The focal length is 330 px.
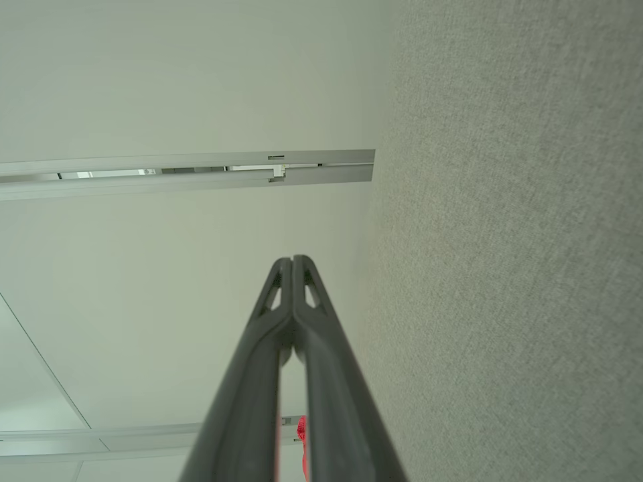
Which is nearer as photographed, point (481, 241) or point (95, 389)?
point (481, 241)

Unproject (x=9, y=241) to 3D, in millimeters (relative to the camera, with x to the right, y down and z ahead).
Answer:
(-701, 1, 661)

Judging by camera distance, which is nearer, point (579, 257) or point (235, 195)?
point (579, 257)

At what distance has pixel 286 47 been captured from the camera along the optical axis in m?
0.598

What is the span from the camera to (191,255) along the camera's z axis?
2.532 feet

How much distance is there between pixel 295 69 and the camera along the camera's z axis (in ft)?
2.036

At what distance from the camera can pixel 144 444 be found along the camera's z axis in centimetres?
112.4

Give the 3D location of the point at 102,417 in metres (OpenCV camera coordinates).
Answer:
(-0.746, 0.609, 1.051)

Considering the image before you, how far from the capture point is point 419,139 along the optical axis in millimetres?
287

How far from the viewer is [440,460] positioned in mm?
274

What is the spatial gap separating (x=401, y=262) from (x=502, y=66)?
18.4 cm

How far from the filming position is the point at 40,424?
1029mm

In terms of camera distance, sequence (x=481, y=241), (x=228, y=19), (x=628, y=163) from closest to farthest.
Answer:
1. (x=628, y=163)
2. (x=481, y=241)
3. (x=228, y=19)

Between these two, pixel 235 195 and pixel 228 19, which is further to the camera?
pixel 235 195

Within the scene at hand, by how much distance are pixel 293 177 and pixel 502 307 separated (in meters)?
0.577

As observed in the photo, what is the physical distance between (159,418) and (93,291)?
0.595 meters

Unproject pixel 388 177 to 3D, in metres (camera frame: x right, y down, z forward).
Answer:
(0.072, -0.069, 0.369)

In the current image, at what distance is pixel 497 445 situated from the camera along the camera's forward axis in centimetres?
20.9

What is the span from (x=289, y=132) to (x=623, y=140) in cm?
60.5

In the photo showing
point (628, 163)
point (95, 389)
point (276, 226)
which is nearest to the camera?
point (628, 163)

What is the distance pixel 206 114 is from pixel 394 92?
0.423 metres

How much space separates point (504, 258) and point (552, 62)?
0.099 meters

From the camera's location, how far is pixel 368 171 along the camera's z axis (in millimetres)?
752
